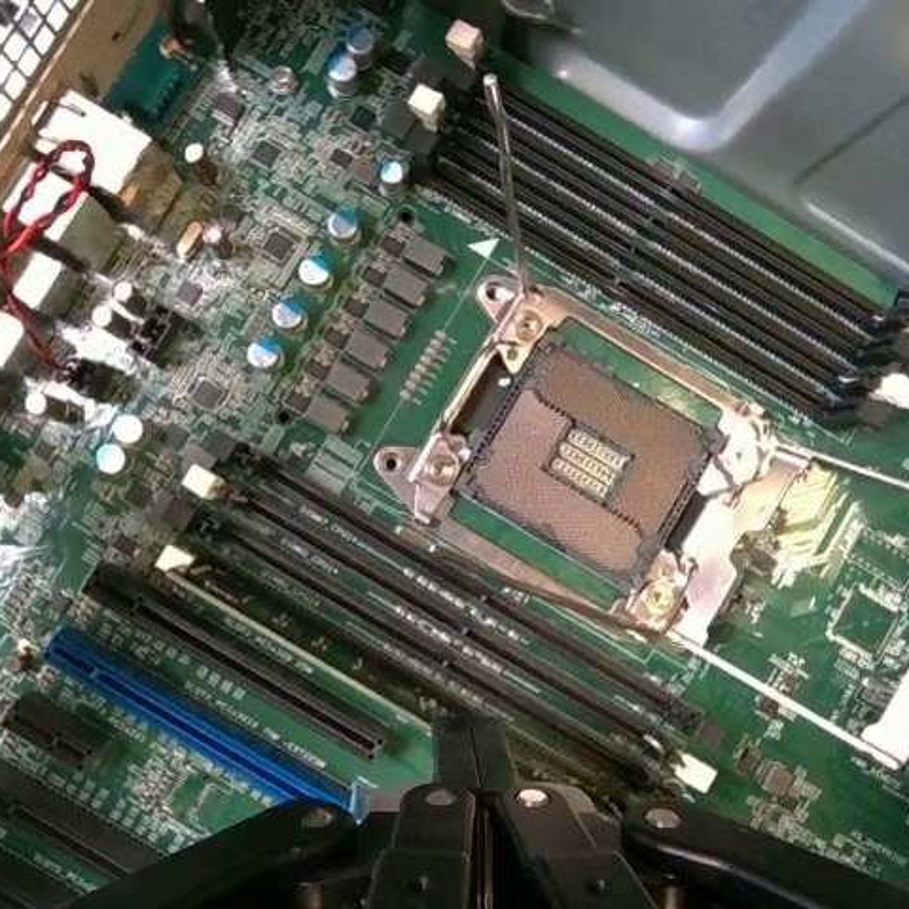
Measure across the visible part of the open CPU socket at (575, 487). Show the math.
Physical size: about 7.6 cm
Edges: (521, 582), (656, 349)
Size in the image = sqrt((656 - 521)^2 + (582 - 349)^2) = 269 px
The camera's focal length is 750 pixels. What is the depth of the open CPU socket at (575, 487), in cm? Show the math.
Distance = focal length * physical size / size in the image = 750 * 7.6 / 269 = 21.2 cm
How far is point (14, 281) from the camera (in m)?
0.192
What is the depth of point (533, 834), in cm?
9.3
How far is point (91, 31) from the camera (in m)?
0.178
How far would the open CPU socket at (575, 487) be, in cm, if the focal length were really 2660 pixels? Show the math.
Distance = focal length * physical size / size in the image = 2660 * 7.6 / 269 = 75.2 cm
